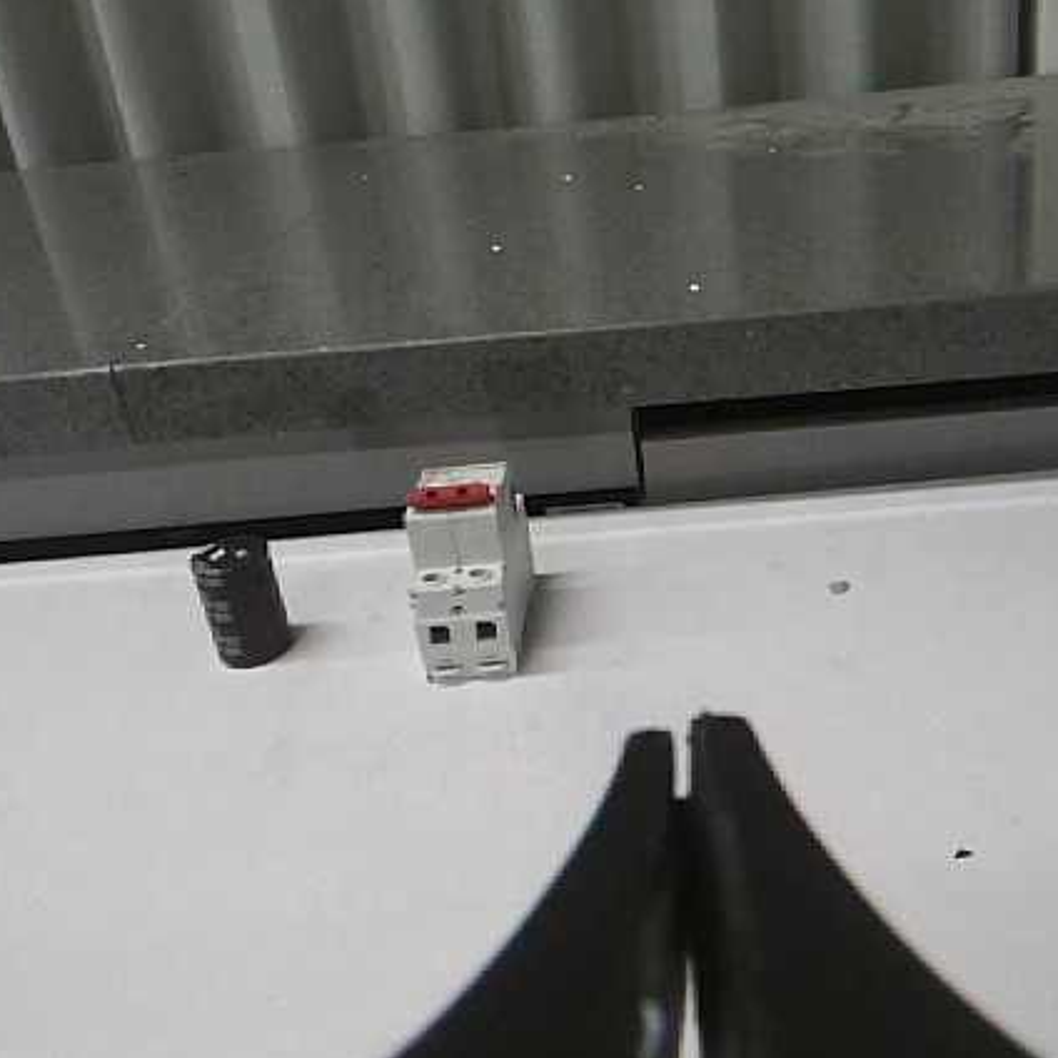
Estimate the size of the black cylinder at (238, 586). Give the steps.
Actual span: about 5.2 cm
Edge pixels: (224, 539), (261, 663)
Span in the image = sqrt((261 - 224)^2 + (663 - 539)^2) = 129 px
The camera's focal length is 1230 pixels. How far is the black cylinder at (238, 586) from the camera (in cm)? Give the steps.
Depth = focal length * actual span / span in the image = 1230 * 5.2 / 129 = 49.6 cm
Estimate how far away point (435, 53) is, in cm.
104.5
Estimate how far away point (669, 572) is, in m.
0.539
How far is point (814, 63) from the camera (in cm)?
105.4
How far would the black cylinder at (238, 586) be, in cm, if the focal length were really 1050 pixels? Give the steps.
Depth = focal length * actual span / span in the image = 1050 * 5.2 / 129 = 42.3 cm
